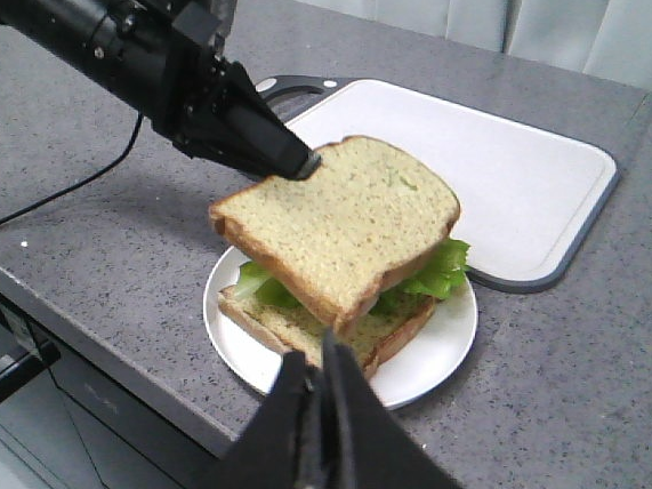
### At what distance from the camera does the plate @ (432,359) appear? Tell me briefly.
36.0 cm, roughly.

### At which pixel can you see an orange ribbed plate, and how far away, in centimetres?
There isn't an orange ribbed plate in this view.

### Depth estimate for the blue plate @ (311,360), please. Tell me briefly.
This photo doesn't show any blue plate.

